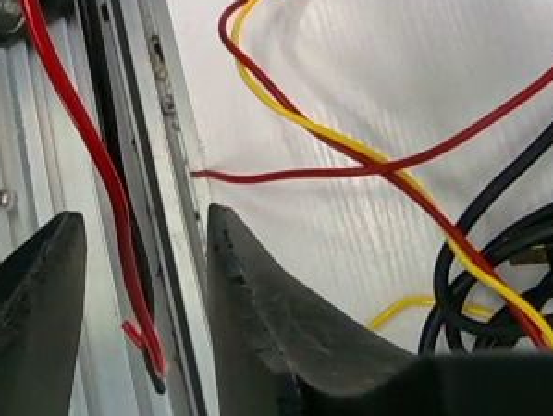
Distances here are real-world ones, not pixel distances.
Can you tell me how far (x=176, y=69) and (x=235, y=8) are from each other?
1.61 inches

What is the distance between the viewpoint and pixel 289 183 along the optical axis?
311mm

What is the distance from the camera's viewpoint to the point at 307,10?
0.31 m

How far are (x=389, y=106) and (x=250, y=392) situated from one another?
0.23 metres

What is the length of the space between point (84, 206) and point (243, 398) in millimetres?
293

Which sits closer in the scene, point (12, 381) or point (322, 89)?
point (12, 381)

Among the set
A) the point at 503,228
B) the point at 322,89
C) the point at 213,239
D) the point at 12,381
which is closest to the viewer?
the point at 12,381

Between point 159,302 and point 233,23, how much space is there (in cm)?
13.2

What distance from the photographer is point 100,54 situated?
0.36 m

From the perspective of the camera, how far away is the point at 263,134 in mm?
317

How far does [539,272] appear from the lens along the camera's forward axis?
0.27m

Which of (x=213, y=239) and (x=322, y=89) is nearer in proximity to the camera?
(x=213, y=239)

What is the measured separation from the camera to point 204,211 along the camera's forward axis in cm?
32.9

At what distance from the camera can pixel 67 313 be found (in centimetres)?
11.8

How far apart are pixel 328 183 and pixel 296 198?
1.5cm

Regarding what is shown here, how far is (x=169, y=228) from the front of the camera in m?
0.34

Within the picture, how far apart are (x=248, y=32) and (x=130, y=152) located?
83mm

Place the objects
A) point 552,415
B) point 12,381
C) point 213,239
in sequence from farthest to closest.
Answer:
point 213,239, point 12,381, point 552,415

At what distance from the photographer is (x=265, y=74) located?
31.7 centimetres

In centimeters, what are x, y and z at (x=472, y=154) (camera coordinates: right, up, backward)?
(7.1, 2.0, -28.0)

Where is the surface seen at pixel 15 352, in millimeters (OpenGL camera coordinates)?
(-29, -16, -80)

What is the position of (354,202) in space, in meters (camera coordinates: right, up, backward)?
(0.030, 0.003, -0.298)

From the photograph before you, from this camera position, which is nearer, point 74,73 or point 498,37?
point 498,37
